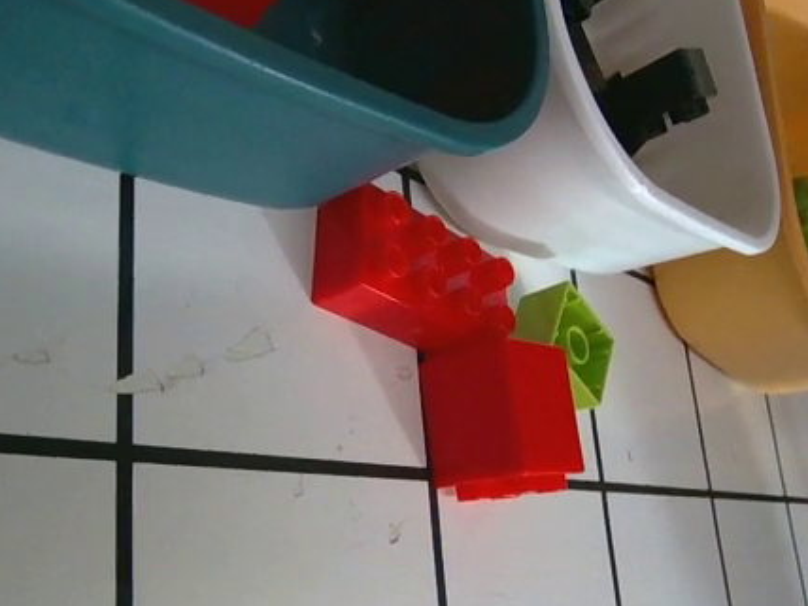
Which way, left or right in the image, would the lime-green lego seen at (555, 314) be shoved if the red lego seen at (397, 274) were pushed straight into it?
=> right
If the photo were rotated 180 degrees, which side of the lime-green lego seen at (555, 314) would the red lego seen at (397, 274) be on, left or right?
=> right
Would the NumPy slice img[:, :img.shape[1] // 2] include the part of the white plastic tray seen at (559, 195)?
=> no
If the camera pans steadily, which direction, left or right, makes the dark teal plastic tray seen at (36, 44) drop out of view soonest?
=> right
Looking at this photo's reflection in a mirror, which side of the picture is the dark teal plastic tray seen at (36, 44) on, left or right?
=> right
